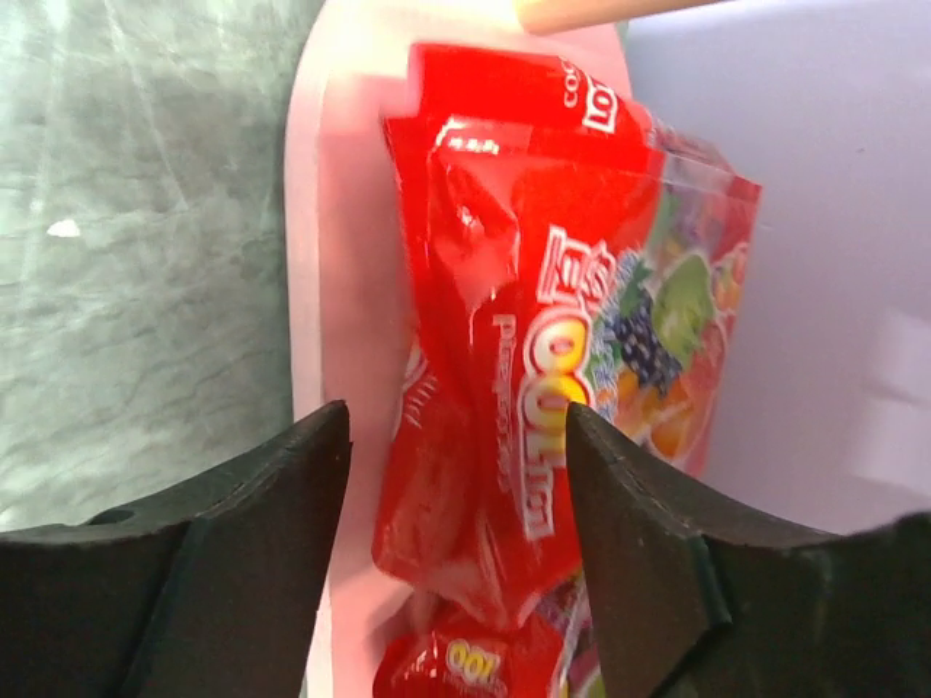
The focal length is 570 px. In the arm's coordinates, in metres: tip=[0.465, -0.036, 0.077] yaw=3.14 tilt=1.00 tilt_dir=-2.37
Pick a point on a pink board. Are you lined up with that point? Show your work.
Pink board: pixel (346, 284)
Going straight down, the gripper lands at: (456, 416)
Gap right in the image: about -0.006 m
Gap up in the image: about 0.032 m
Image right, in the arm's axes = (cos(yaw), sin(yaw)) = (cos(3.14), sin(3.14)) = (-1.000, 0.002)
Image up, in the arm's axes = (-sin(yaw), cos(yaw)) = (-0.002, -1.000)
Move = gap right * image right + gap up * image up = -0.006 * (-1.000, 0.002) + 0.032 * (-0.002, -1.000) = (0.006, -0.032) m
Target = tip + move = (0.465, -0.036) + (0.006, -0.032) = (0.471, -0.068) m
Distance to move = sqrt(0.006^2 + (-0.032)^2) = 0.033 m
Lined up (within 0.02 m)? 0.033 >= 0.02, so no
